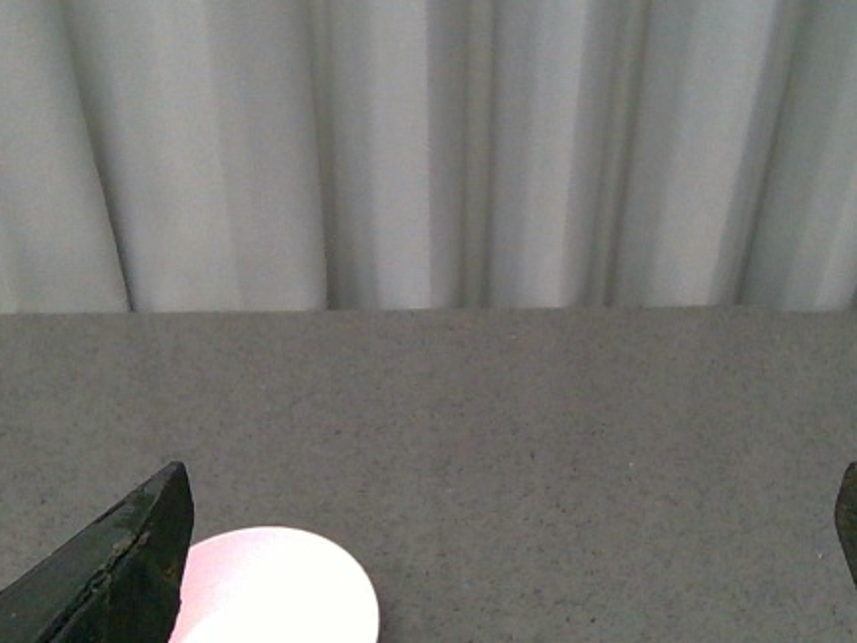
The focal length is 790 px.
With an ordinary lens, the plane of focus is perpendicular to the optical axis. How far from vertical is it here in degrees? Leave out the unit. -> 31
